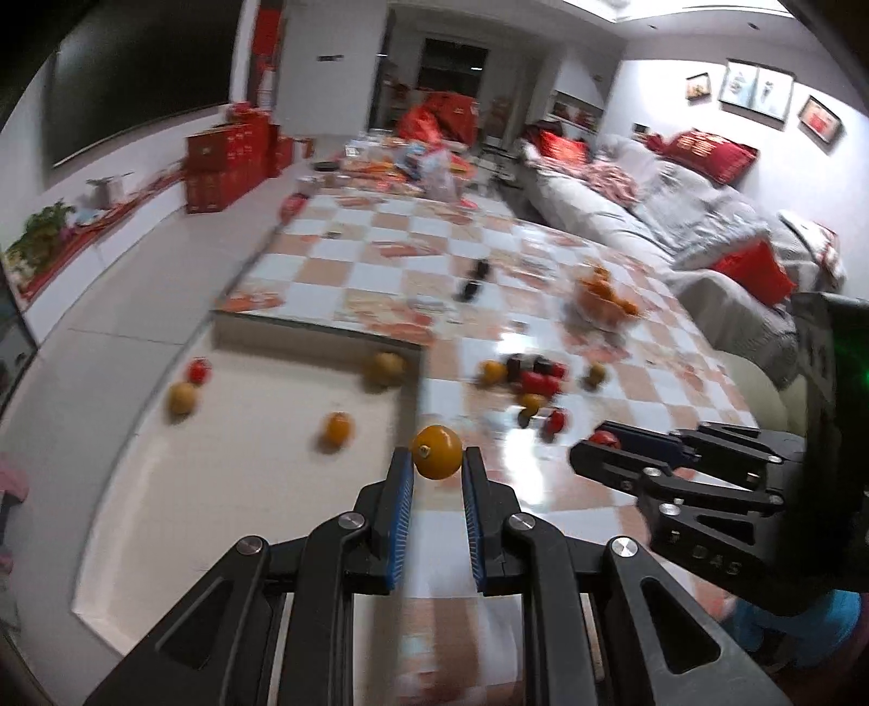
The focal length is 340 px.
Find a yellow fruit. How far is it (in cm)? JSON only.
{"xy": [182, 393], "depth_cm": 20.6}
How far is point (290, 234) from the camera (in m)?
0.447
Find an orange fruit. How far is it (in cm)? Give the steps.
Pixel: (435, 449)
Opposite edges: (425, 428), (449, 476)
Size in the image = √((449 − 425)² + (476 − 428)²) = 54 px
Actual size ≈ 2.0 cm
Depth = focal length × actual size ÷ size in the image = 340 × 2.0 ÷ 54 = 12.6 cm
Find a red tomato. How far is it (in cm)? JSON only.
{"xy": [200, 369], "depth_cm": 23.4}
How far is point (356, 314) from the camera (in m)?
0.347
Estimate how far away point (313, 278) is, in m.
0.378
